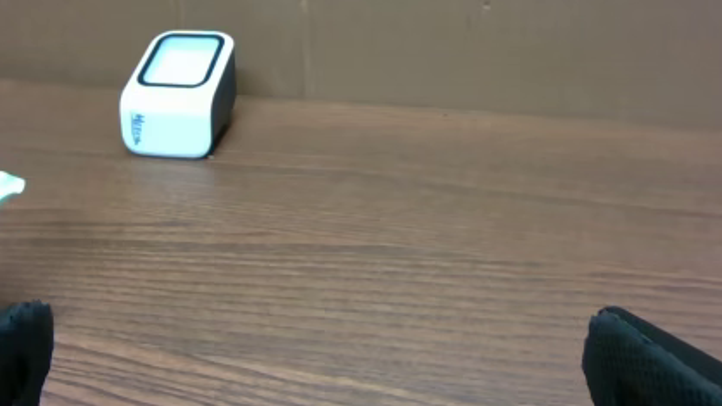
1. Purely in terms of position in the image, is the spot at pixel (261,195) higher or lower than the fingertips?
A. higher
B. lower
A
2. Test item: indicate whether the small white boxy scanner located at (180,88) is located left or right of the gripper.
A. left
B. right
A
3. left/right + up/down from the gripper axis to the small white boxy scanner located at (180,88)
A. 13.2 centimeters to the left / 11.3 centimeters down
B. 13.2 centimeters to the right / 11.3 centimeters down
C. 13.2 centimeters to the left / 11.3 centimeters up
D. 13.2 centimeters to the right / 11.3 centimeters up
A
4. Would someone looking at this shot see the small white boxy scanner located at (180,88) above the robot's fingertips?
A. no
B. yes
B
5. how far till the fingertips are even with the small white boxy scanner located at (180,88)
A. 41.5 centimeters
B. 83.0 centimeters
A
